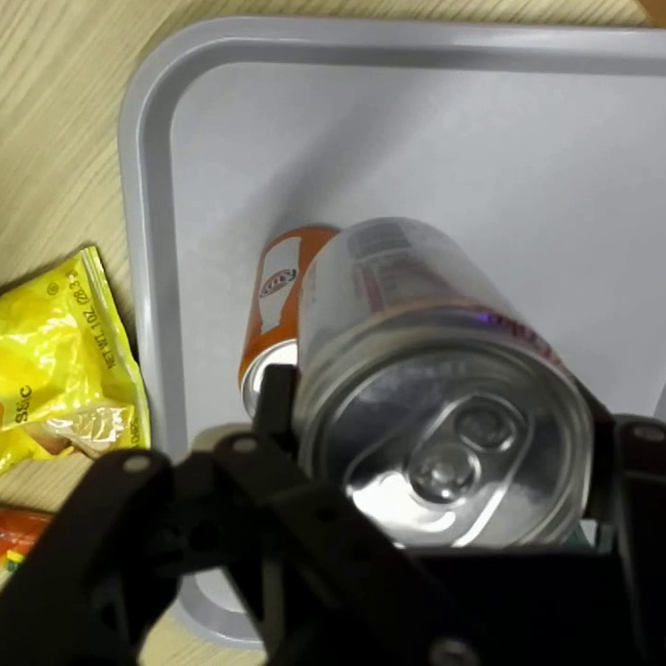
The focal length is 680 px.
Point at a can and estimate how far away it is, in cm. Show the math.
Position in the image: (442, 419)
Opposite edges: (301, 380), (577, 384)
Size in the image = sqrt((577 - 301)^2 + (384 - 380)^2) = 276 px
Physical size: about 5.4 cm
Depth = focal length * physical size / size in the image = 680 * 5.4 / 276 = 13.3 cm
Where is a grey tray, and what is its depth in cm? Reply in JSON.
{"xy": [602, 149], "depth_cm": 30.9}
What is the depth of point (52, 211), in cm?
33.9
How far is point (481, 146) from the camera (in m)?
0.311
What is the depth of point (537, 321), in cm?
35.5
